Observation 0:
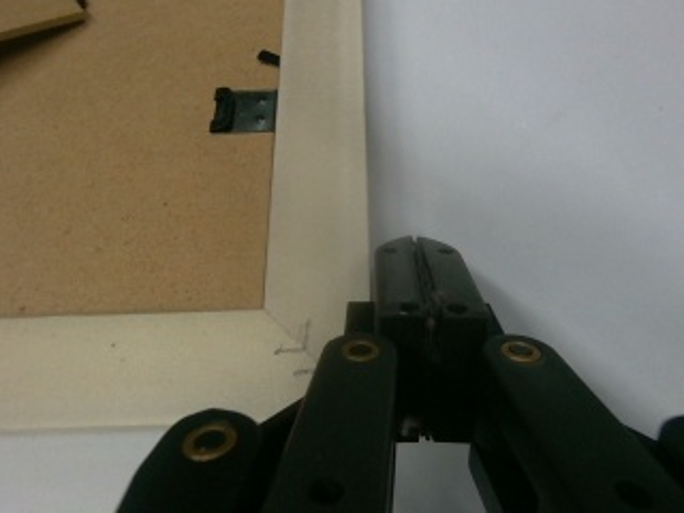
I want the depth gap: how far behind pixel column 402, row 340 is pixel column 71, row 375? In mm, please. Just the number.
31
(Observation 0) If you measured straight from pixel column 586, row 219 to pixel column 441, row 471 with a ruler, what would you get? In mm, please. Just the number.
80
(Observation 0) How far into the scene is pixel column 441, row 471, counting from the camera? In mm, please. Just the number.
86
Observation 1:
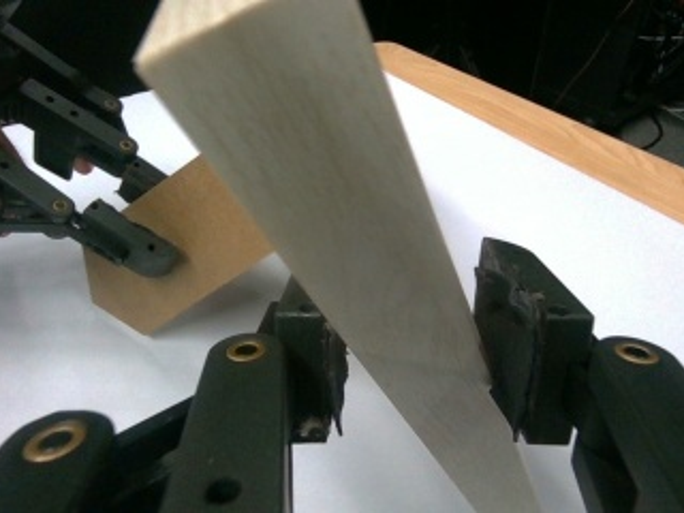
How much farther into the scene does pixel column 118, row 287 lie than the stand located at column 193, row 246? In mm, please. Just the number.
38
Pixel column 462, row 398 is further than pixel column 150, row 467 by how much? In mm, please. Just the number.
23
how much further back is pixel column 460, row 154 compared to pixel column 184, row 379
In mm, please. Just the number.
134
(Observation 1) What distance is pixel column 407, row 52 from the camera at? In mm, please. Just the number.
588
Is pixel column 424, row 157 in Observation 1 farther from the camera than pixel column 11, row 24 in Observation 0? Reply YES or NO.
YES
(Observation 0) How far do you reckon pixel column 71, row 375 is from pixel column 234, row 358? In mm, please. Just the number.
39
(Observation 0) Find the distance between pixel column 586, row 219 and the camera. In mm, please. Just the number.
124
